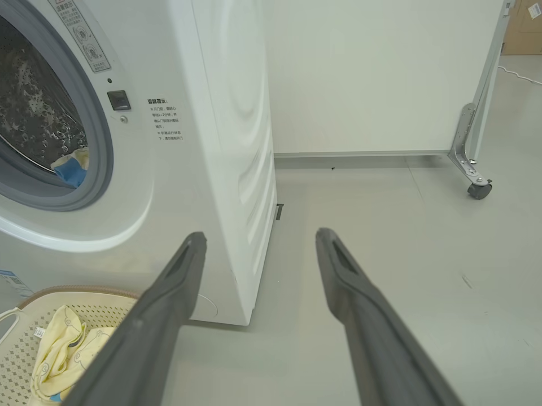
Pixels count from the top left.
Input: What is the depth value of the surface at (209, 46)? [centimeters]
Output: 31.3
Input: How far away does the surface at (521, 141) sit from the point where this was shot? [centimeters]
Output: 107.1
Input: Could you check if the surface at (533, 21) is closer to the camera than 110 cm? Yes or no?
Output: No
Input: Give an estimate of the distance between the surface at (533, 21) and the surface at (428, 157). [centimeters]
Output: 169.3
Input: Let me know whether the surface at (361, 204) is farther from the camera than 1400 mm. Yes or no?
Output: No
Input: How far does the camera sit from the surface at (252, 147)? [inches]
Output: 20.9
